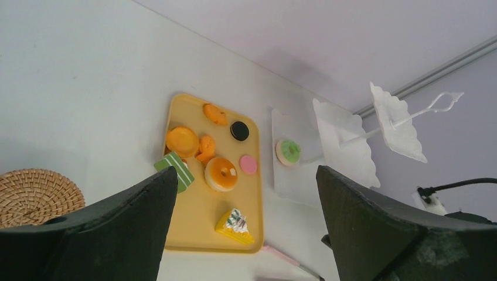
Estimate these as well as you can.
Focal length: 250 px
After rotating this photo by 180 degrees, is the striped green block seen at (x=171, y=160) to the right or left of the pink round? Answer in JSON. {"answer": "right"}
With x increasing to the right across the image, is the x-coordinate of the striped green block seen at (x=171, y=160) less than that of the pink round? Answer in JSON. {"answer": "yes"}
